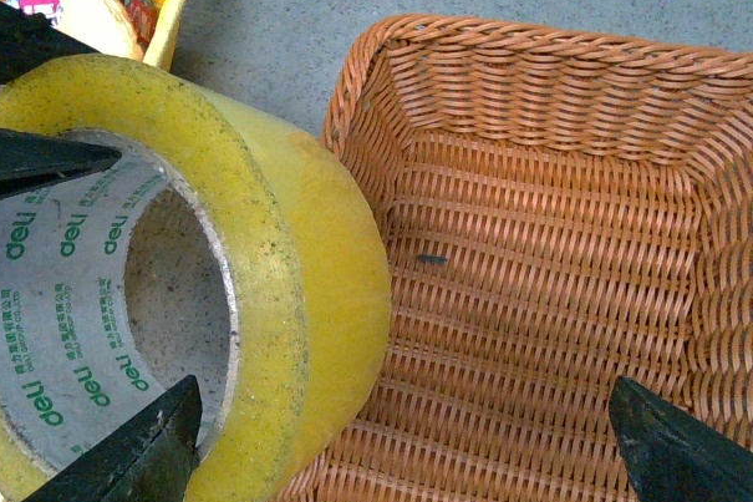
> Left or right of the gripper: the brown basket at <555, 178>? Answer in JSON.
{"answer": "right"}
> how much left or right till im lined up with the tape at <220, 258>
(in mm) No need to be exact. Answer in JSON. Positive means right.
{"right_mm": -33}
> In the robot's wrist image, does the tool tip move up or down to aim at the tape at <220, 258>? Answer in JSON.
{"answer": "up"}
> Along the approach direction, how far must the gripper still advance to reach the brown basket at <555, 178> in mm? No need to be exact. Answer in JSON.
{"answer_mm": 198}
